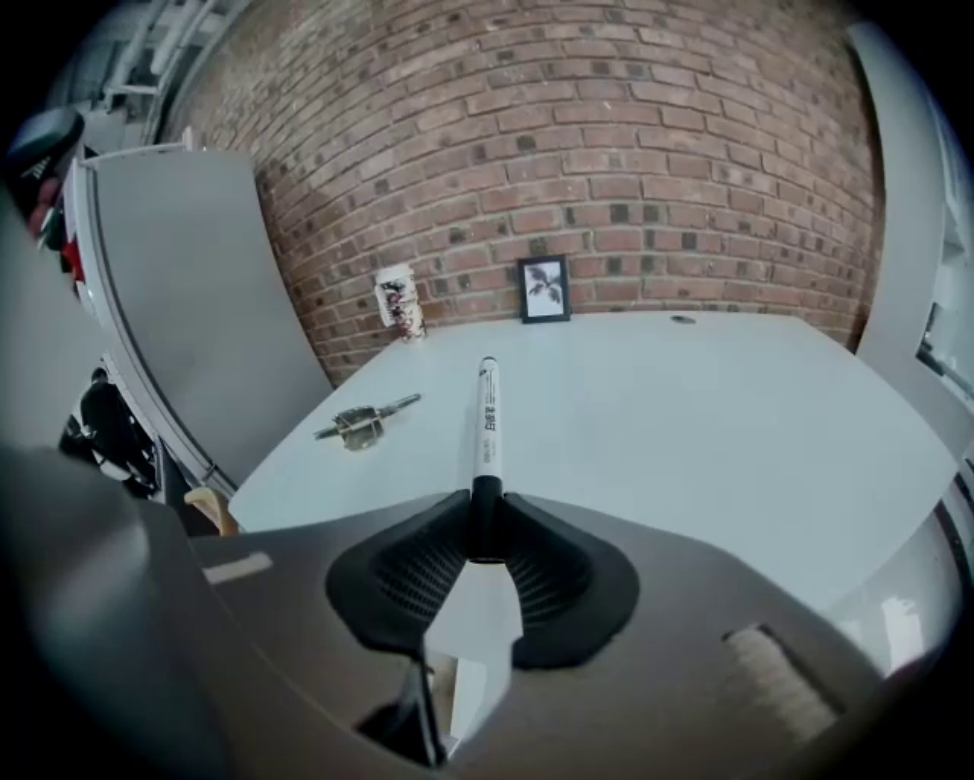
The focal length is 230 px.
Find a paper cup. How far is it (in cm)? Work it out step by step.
Location: (397, 300)
Edge pixels: (390, 267), (407, 339)
Size in pixels = √((407 - 390)² + (339 - 267)²) = 74 px
Actual size ≈ 16.8 cm
Distance from the camera = focal length × actual size / size in pixels = 230 × 16.8 / 74 = 52.2 cm
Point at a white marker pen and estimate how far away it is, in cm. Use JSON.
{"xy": [487, 419], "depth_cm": 13.8}
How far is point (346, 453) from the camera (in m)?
0.259
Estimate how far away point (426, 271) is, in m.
0.546
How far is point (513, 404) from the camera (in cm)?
28.5
